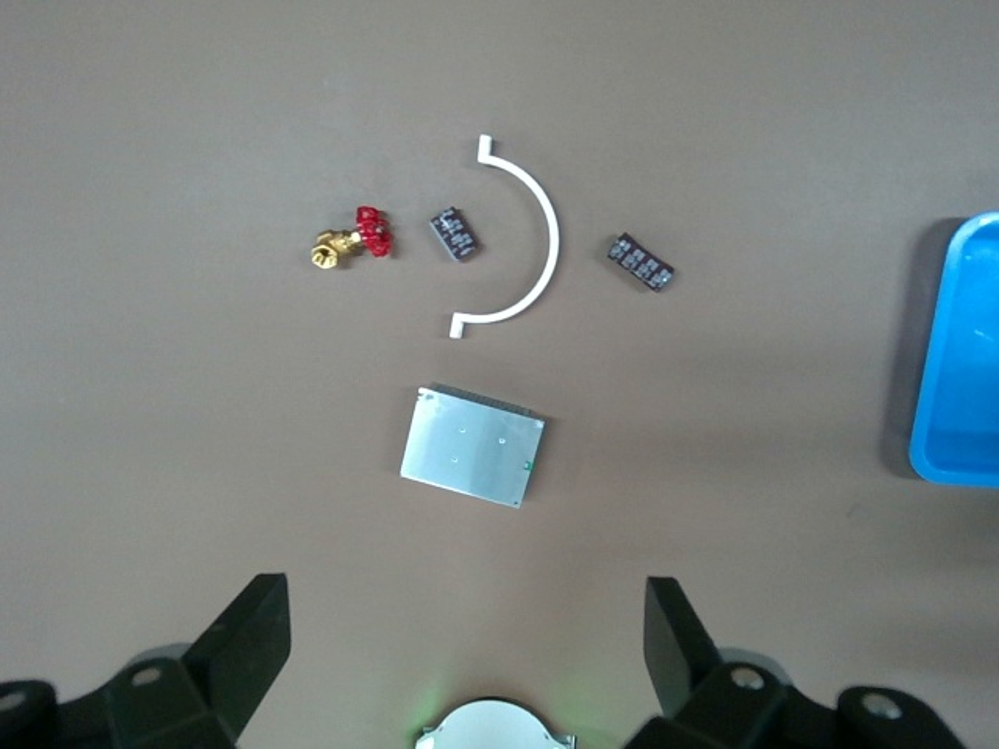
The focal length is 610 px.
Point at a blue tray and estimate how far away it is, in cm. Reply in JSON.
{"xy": [956, 429], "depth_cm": 61.7}
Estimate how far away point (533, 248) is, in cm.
61.2
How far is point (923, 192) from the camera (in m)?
0.577
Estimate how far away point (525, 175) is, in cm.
58.3
